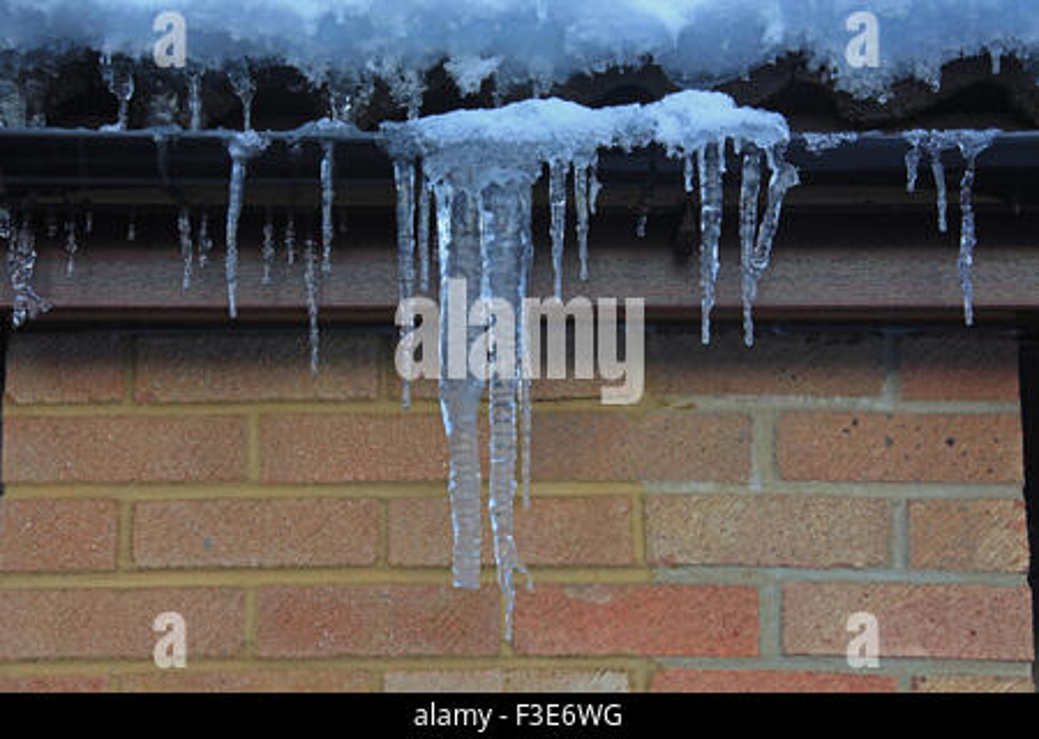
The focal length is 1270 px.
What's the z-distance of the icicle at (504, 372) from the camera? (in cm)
105.6
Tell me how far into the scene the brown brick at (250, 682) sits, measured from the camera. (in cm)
112.7
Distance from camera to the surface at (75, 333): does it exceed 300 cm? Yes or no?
No.
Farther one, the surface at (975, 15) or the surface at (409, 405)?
surface at (409, 405)
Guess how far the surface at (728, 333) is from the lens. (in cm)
115.4
